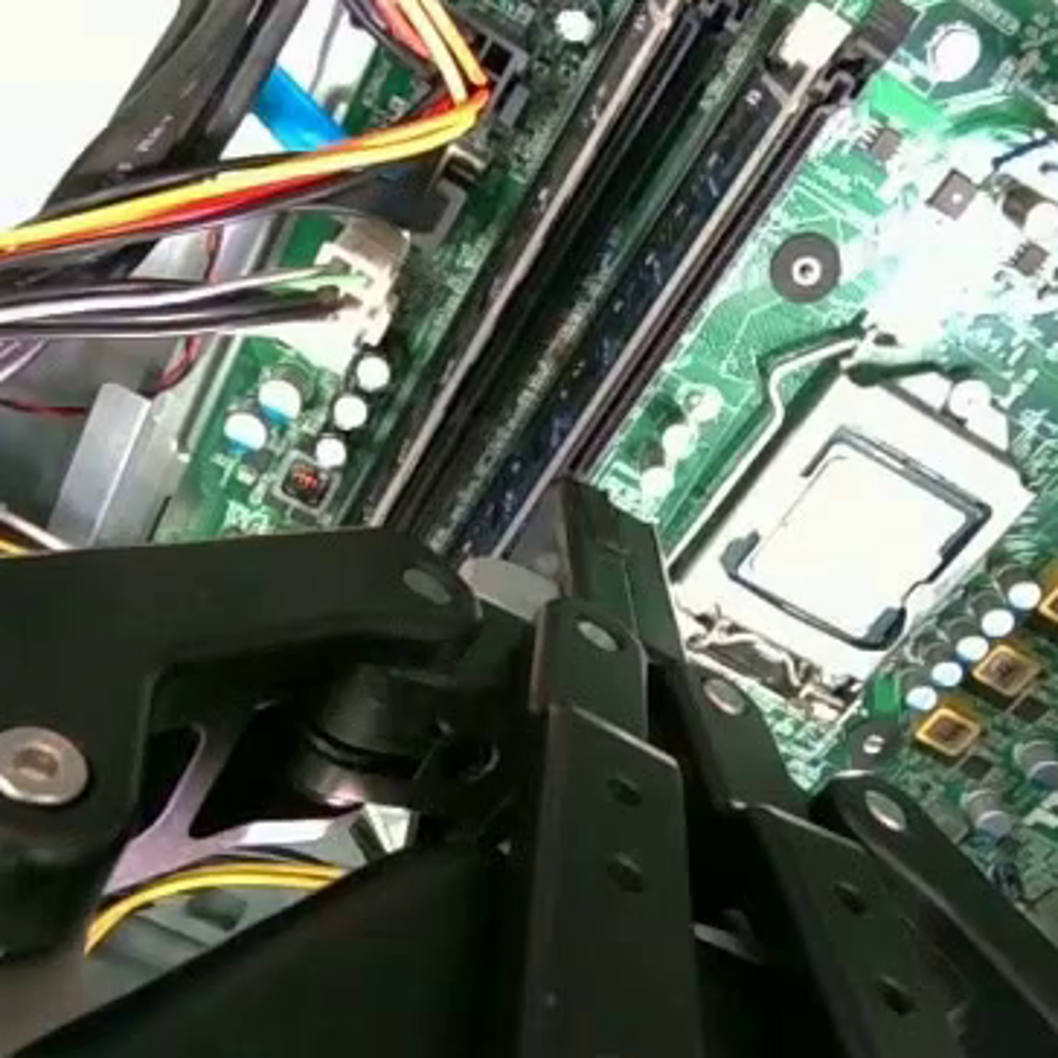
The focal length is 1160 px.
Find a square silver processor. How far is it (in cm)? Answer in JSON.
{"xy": [887, 495], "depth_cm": 21.4}
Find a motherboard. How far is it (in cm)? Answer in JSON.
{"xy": [972, 283], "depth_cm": 19.7}
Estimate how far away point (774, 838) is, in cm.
10.0
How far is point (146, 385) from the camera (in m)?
0.230
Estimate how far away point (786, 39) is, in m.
0.164
